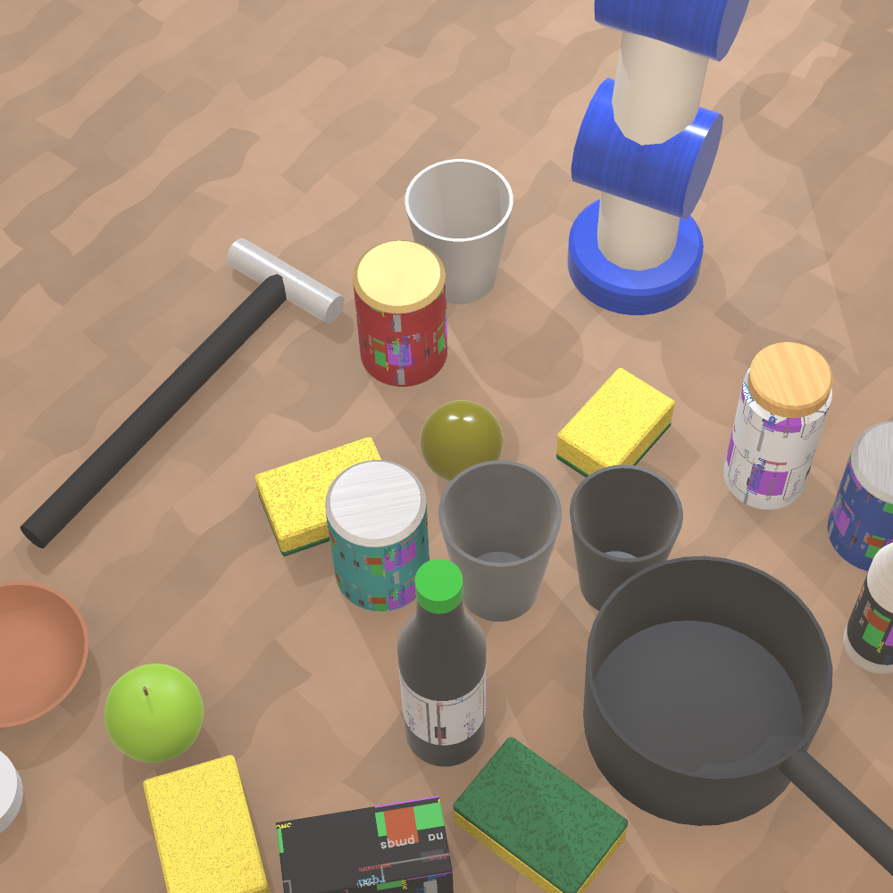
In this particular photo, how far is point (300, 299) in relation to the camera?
4.765ft

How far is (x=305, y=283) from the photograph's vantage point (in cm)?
145.3

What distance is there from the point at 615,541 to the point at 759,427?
0.147m

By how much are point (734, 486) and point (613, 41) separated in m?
0.520

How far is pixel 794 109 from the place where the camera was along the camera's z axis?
158.9 centimetres

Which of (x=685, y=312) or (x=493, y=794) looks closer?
(x=493, y=794)

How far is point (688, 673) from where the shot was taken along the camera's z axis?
4.178ft

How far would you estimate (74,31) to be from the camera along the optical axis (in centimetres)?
166.1

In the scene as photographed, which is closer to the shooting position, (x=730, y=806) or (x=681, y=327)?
(x=730, y=806)

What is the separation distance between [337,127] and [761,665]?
652 mm

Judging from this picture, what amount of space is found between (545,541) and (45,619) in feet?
1.274

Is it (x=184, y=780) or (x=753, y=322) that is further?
(x=753, y=322)

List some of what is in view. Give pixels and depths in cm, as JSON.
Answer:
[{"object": "bottle", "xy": [442, 670], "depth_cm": 111.6}, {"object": "ball", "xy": [460, 438], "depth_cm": 132.1}]

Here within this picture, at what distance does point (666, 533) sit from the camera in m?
1.265

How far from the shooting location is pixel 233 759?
1.207 metres

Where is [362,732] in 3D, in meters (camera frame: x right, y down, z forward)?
(-0.062, 0.212, 1.257)

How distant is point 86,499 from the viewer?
4.437 feet

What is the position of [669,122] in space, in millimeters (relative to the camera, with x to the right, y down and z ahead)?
(171, -249, 1307)
